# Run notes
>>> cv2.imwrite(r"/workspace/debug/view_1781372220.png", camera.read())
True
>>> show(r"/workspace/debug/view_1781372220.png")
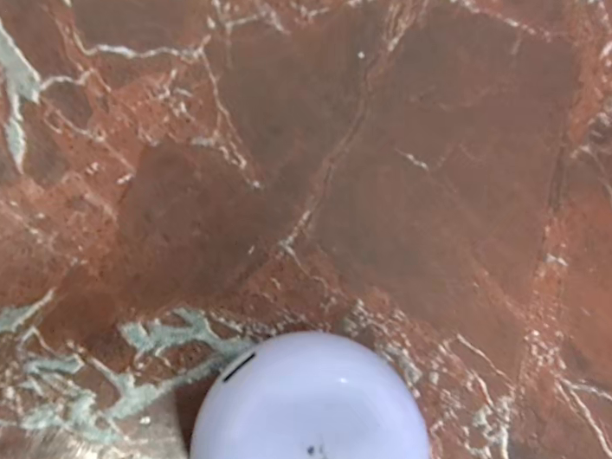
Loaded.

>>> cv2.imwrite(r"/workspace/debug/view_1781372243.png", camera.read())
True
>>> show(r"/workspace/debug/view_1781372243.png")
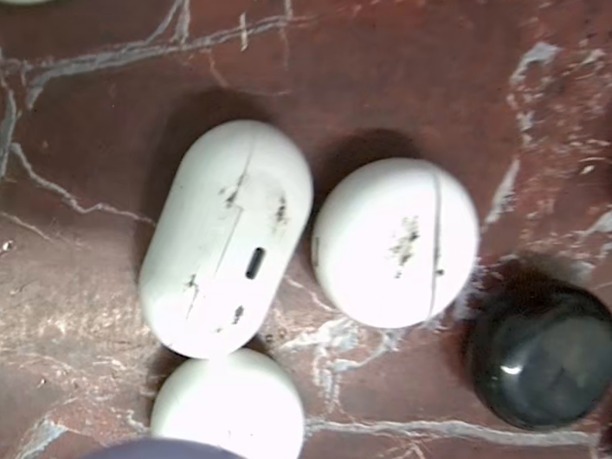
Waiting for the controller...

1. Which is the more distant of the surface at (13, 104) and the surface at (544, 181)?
The surface at (544, 181).
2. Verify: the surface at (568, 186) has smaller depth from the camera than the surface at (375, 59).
No.
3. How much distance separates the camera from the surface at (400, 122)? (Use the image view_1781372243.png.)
7.8 inches.
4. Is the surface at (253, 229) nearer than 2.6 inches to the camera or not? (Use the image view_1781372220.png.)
No.
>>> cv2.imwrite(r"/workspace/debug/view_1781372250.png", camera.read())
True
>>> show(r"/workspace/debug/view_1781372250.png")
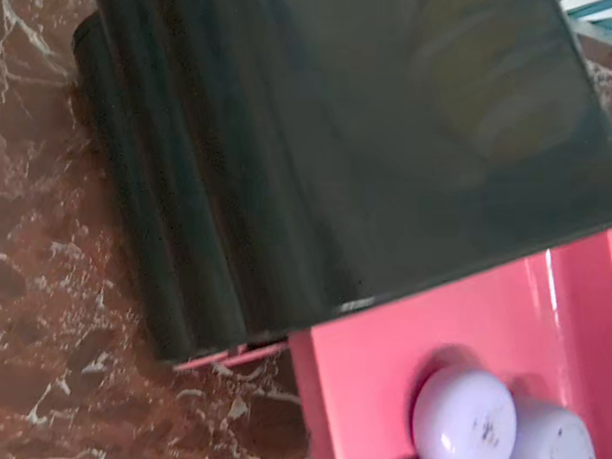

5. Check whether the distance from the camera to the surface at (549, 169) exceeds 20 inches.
No.
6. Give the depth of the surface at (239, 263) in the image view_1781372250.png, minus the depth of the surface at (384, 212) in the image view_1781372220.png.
3.2 inches.
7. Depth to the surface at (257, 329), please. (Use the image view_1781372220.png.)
5.2 inches.
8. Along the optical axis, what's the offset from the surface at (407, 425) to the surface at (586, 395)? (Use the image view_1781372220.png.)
1.5 inches.
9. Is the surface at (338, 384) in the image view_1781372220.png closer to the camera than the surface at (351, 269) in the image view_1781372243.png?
Yes.
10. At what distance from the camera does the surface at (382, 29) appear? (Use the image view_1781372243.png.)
7.4 inches.
